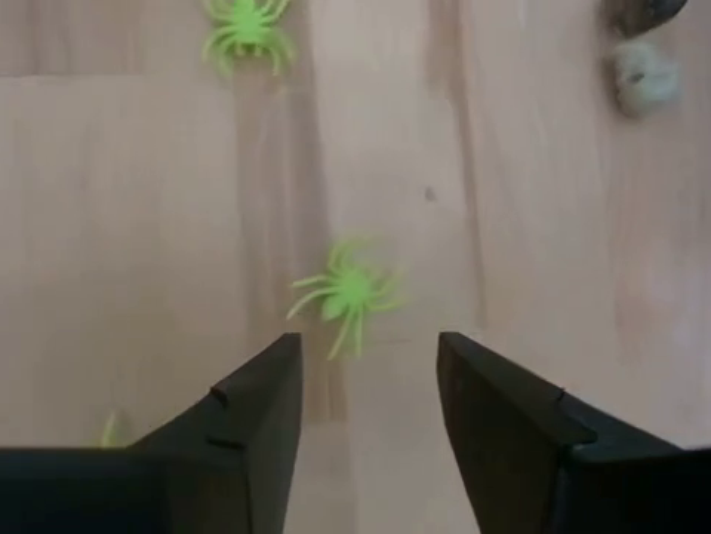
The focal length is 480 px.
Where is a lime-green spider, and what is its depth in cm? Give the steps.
Location: (246, 34)
Opposite edges: (209, 37), (288, 37)
Span in pixels = 288 − 209 = 79 px
Physical span ≈ 2.2 cm
Distance = focal length × physical span / span in pixels = 480 × 2.2 / 79 = 13.4 cm
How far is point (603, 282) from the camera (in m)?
0.16
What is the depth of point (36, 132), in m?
0.12
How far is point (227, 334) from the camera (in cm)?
13.3
